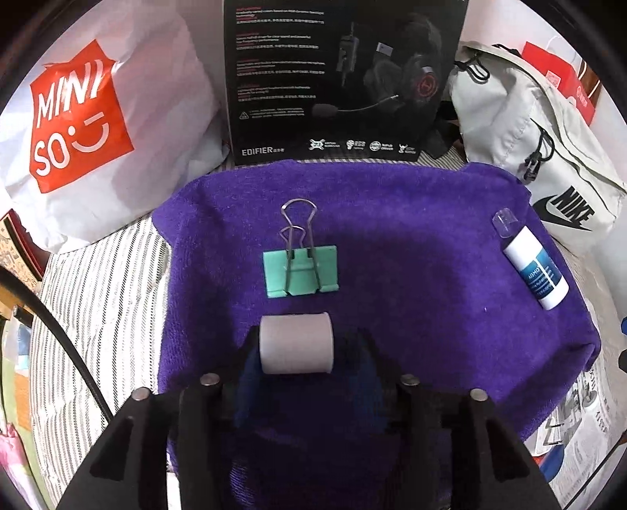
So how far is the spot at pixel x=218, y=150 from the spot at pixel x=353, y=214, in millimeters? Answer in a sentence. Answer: The estimated distance from the spot at pixel x=353, y=214 to the spot at pixel x=218, y=150 is 138 mm.
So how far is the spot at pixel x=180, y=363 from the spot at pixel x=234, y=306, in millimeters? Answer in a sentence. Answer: The estimated distance from the spot at pixel x=234, y=306 to the spot at pixel x=180, y=363 is 50 mm.
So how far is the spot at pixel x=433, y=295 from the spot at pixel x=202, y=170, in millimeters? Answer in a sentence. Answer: The estimated distance from the spot at pixel x=202, y=170 to the spot at pixel x=433, y=295 is 214 mm.
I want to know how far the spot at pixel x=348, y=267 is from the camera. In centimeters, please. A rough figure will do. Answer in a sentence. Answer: Measured from the camera, the spot at pixel x=348, y=267 is 15 cm away.
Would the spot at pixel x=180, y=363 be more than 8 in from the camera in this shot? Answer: nope
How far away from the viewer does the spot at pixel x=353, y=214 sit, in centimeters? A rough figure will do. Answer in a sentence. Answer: In camera coordinates, the spot at pixel x=353, y=214 has a depth of 17 cm.
